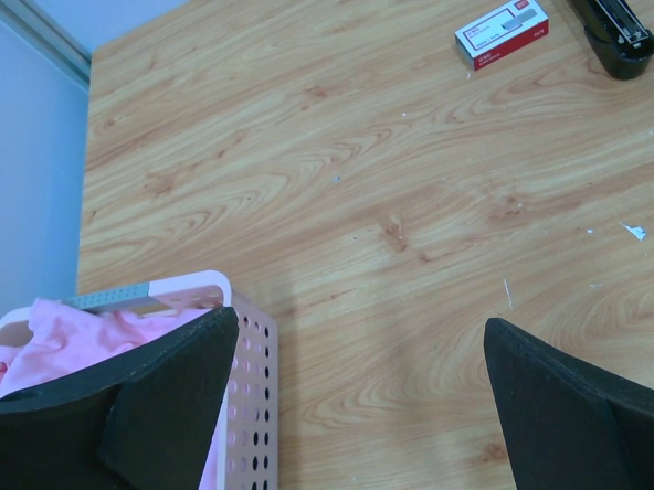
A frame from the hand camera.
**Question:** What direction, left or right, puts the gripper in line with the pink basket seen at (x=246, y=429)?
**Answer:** left

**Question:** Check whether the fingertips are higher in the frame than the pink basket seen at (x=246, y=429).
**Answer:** yes

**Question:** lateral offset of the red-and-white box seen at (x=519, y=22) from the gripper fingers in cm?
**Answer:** right by 13

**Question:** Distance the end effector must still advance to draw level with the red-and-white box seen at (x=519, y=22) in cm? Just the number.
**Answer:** 31

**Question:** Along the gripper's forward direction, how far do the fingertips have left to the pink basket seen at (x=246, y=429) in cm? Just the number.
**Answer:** 1

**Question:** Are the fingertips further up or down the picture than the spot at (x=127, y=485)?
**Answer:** up

